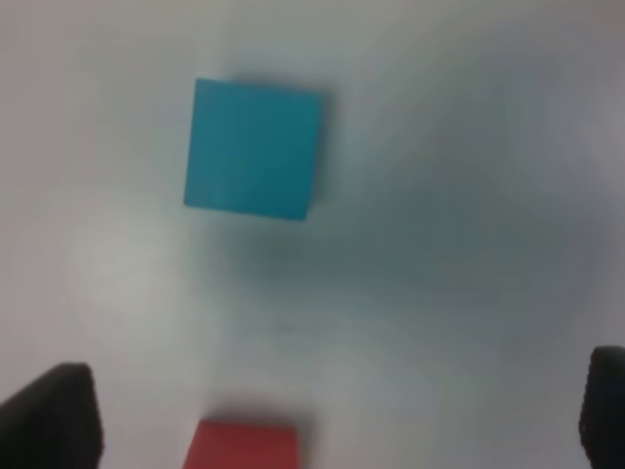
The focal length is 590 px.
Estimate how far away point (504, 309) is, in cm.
23.2
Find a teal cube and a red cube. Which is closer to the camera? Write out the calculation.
Teal cube: at (255, 148), depth ~ 18.3 cm
Red cube: at (240, 444), depth ~ 21.6 cm
Comparison: 18.3 < 21.6
Closer to the camera: teal cube
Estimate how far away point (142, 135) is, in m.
0.220
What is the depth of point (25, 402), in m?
0.100
